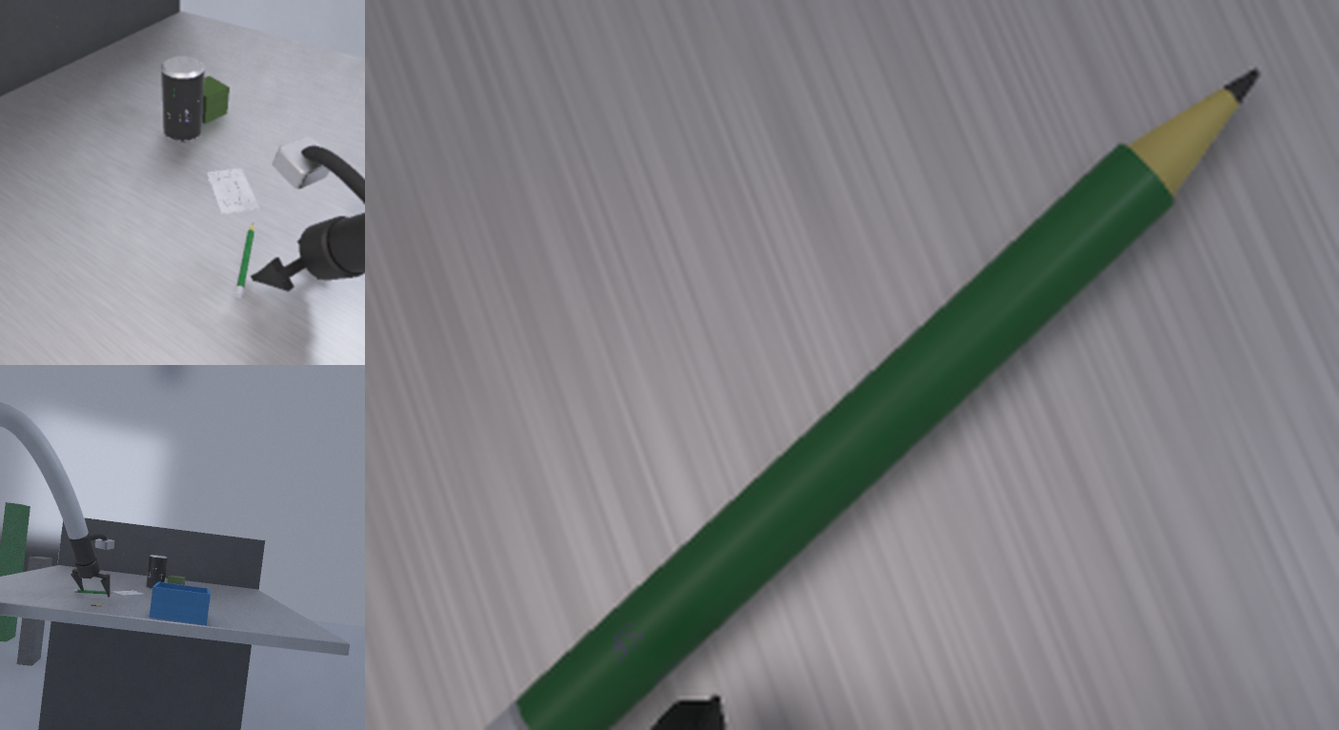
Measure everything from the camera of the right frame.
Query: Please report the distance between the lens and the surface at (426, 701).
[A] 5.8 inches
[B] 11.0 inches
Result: [A] 5.8 inches
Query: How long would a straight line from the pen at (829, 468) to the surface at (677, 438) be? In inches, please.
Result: 0.8 inches
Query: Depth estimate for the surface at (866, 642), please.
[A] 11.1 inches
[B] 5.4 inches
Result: [B] 5.4 inches
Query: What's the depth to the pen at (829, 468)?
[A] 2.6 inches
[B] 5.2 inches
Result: [B] 5.2 inches
